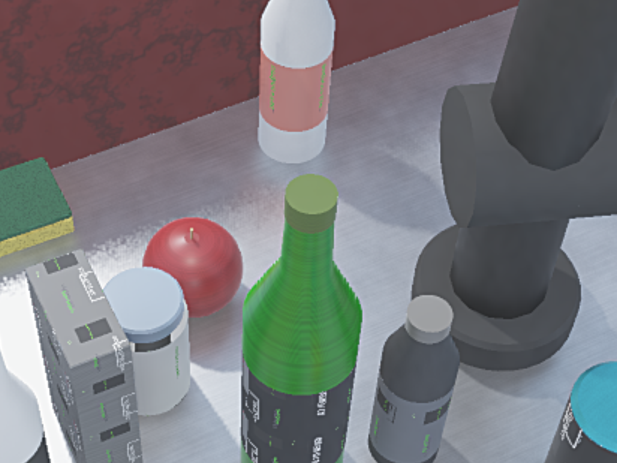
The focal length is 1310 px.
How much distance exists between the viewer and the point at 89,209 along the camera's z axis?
43.79 inches

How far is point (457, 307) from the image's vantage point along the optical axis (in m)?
1.02

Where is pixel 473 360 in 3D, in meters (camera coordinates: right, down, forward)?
(0.128, 0.100, 1.018)

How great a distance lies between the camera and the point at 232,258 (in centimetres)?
101.0

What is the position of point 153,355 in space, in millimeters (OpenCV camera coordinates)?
(-110, 88, 919)

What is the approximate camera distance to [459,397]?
1.01 metres

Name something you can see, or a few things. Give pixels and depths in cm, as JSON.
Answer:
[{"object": "can", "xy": [610, 442], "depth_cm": 86.5}, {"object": "box", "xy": [87, 372], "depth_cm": 81.4}, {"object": "jar", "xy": [153, 334], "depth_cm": 90.4}]

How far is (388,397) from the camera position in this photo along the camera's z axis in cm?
90.1

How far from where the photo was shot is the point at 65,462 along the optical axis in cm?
95.7

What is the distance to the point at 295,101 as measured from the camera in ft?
3.60

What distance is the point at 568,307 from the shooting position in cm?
102.6
